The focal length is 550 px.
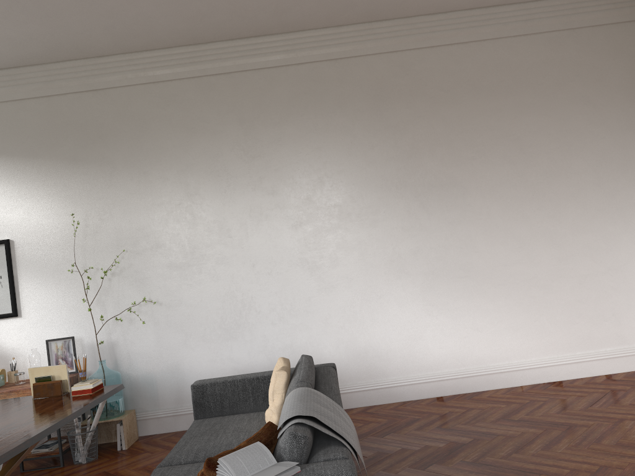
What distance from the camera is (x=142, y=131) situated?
5803mm

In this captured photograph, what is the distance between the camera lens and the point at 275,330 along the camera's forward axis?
573 centimetres

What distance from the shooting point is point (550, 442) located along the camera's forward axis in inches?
158

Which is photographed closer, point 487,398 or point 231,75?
point 487,398

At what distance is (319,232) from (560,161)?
265 centimetres

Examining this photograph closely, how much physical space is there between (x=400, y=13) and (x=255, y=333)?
3.66 metres

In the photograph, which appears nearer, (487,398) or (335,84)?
(487,398)

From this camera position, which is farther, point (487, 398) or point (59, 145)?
point (59, 145)

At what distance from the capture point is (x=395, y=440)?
14.7 feet

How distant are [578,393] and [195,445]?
3.57 metres

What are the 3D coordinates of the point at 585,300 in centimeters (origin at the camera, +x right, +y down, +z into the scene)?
(280, 53, 575)

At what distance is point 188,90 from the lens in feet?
19.1

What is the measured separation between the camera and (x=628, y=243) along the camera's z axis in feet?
18.9

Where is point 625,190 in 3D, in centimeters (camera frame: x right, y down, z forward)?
(324, -63, 579)

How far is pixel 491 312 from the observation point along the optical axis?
5.74 meters

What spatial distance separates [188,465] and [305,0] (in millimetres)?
4155

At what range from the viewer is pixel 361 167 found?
5792mm

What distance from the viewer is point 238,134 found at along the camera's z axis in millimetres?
5802

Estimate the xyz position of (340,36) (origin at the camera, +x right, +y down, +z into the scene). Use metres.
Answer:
(0.25, -2.26, 5.81)

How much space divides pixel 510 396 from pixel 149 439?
3.59 m

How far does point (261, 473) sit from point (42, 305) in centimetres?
440
